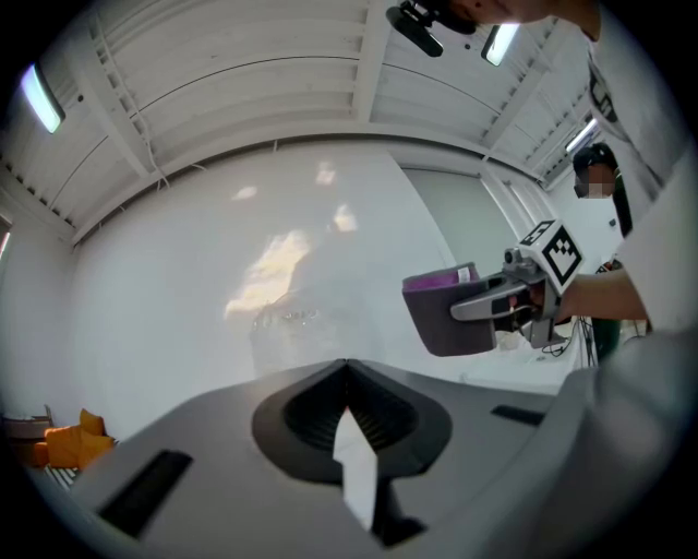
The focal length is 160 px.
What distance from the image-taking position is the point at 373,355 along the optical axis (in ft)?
2.272

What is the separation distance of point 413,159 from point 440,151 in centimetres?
38.2

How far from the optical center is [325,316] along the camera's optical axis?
2.390ft

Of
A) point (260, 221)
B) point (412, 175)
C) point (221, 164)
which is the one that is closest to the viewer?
point (260, 221)

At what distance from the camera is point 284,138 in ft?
3.513

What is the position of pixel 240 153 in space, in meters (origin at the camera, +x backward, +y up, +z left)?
(-1.093, 1.123, 0.977)

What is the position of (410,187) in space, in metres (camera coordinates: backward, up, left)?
(-1.133, 0.710, -0.469)

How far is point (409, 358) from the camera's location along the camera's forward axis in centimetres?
70.4

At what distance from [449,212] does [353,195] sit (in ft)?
3.163

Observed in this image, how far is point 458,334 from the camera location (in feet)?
0.684

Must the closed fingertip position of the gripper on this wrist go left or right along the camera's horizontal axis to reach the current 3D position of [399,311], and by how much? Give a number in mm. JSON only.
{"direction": "right", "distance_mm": 236}

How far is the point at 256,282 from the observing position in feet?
2.438

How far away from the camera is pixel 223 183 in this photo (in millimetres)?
948

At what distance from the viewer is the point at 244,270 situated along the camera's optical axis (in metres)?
0.756

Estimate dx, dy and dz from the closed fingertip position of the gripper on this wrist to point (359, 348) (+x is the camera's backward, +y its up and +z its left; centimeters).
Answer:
(-58.7, -25.8, -3.4)

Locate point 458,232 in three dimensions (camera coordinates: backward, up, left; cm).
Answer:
(-125.6, 41.1, -94.9)

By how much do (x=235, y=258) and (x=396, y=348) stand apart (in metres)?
0.938

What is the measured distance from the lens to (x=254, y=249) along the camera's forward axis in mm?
801

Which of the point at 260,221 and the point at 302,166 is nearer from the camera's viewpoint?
the point at 260,221

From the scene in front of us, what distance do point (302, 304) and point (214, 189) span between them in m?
1.127

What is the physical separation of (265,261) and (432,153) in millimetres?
1934

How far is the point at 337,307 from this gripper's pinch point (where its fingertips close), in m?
0.647

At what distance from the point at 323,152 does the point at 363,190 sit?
0.570 meters

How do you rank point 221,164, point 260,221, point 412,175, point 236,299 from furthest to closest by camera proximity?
point 412,175
point 221,164
point 260,221
point 236,299

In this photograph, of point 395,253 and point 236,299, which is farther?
point 395,253

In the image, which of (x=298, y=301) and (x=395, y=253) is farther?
(x=395, y=253)

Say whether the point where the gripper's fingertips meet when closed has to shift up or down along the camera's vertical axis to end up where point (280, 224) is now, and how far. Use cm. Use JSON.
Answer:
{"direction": "up", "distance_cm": 36.6}
